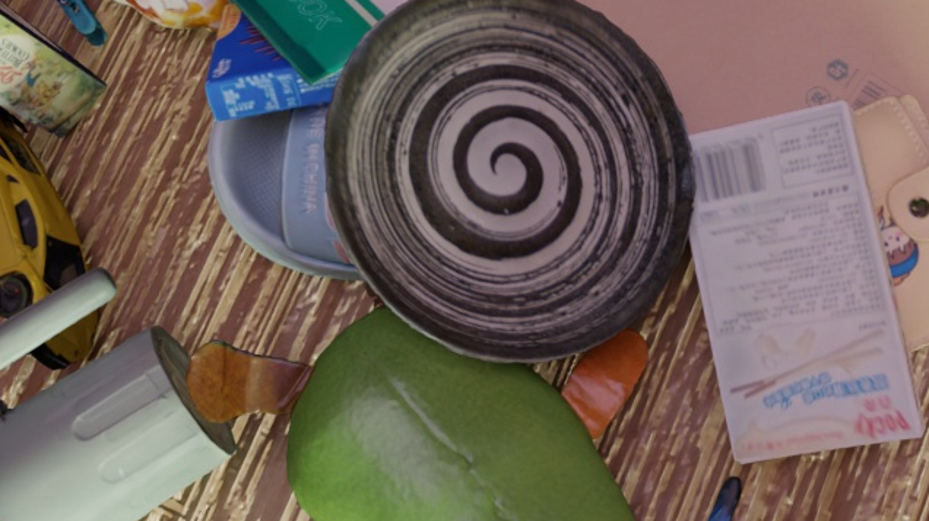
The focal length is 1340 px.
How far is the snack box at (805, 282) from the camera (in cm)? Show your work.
Edge pixels: (761, 119), (830, 449)
True size ≈ 15.8 cm
Size in the image = √((830 - 761)² + (449 - 119)²) = 337 px
Distance = focal length × true size / size in the image = 1340 × 15.8 / 337 = 62.8 cm
